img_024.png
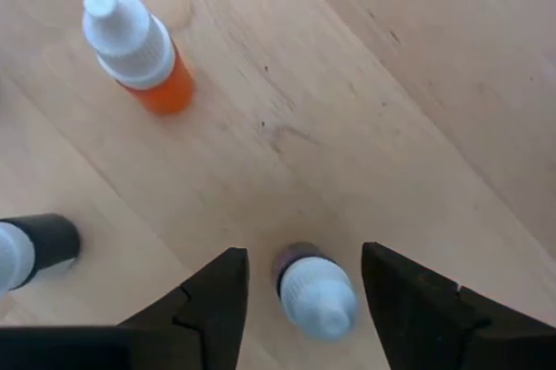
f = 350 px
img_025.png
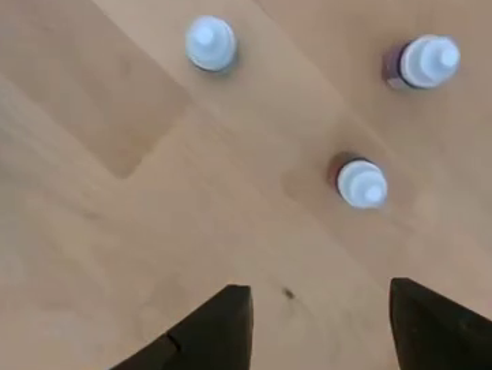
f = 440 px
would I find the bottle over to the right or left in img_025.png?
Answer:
Right
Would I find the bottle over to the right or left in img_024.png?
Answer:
Left
